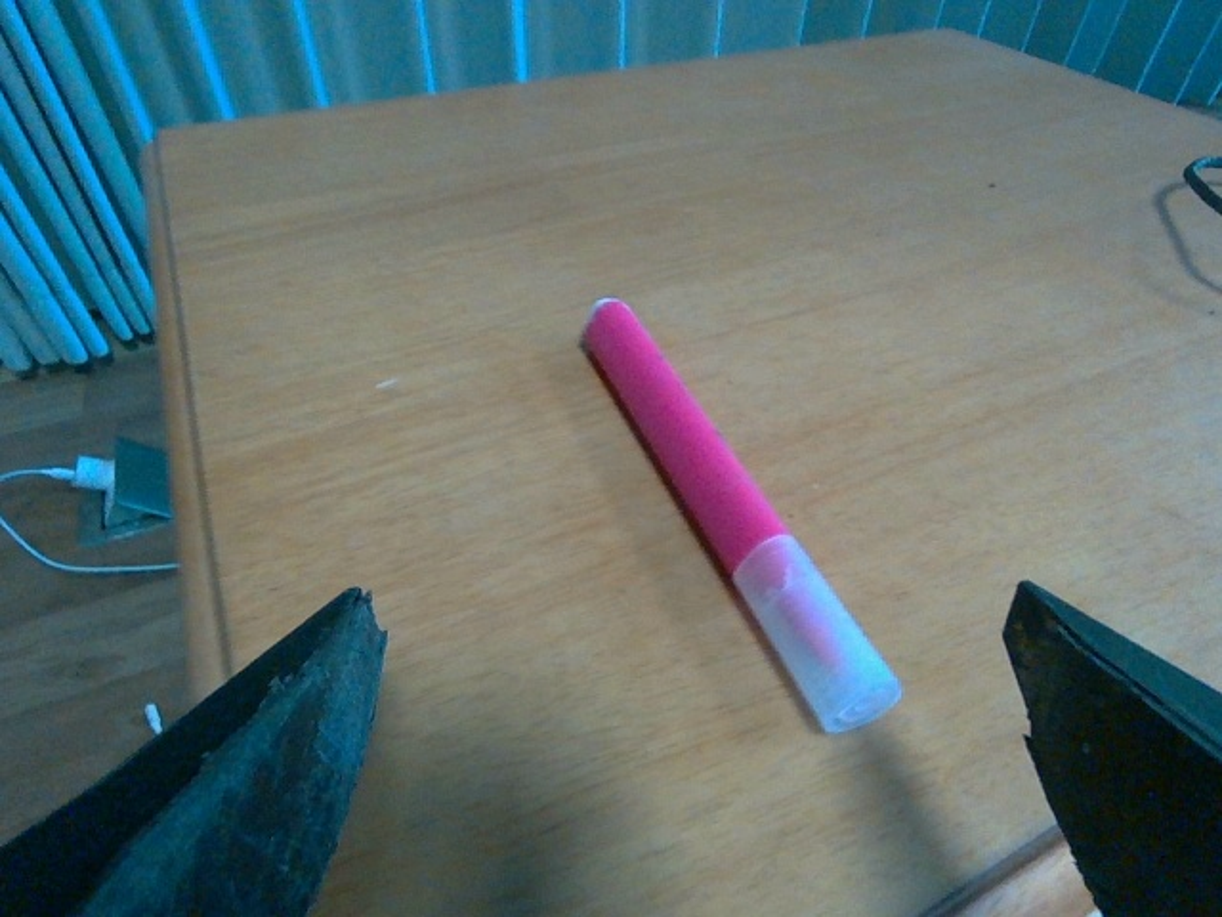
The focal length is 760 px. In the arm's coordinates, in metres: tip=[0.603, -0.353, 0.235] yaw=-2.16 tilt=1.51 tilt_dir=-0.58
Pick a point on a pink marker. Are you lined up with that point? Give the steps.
Pink marker: at (842, 677)
Where the gripper would land, going straight down: (663, 815)
Error right in the picture ≈ 0.032 m
Error up in the picture ≈ 0.018 m
Picture right, in the arm's axes = (cos(yaw), sin(yaw)) = (cos(-2.16), sin(-2.16)) = (-0.556, -0.831)
Picture up, in the arm's axes = (-sin(yaw), cos(yaw)) = (0.831, -0.556)
Move = error right × picture right + error up × picture up = 0.032 × (-0.556, -0.831) + 0.018 × (0.831, -0.556) = (-0.003, -0.037) m
New position = tip + move = (0.603, -0.353) + (-0.003, -0.037) = (0.600, -0.390) m
Length of the move = √((-0.003)² + (-0.037)²) = 0.037 m
Lined up (within 0.02 m)? 0.037 ≥ 0.02, so no
